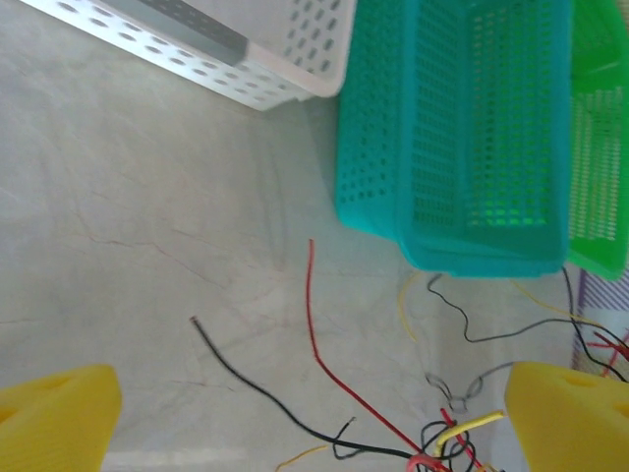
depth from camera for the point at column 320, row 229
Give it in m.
0.33 m.
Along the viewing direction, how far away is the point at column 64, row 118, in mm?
Roughly 218 mm from the viewpoint.
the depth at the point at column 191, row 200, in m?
It's 0.26 m away.
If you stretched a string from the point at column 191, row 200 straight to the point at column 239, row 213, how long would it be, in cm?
I'd say 4 cm.
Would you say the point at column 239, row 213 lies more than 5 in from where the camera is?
yes
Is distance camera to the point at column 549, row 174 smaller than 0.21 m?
no
